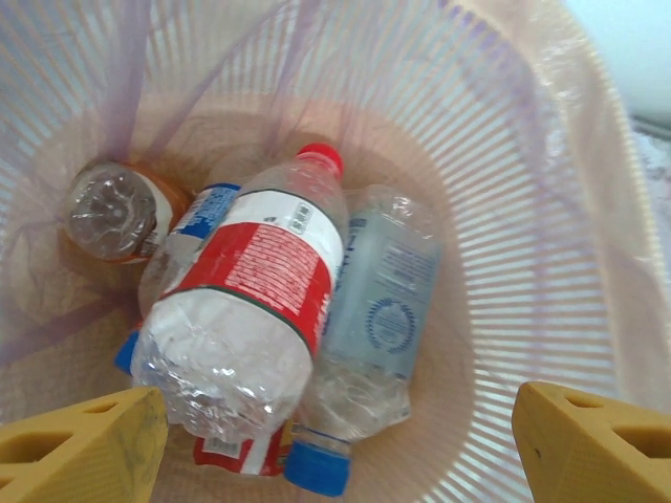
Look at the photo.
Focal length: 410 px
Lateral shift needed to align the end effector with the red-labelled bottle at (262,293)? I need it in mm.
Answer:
27 mm left.
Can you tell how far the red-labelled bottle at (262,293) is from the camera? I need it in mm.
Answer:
146 mm.
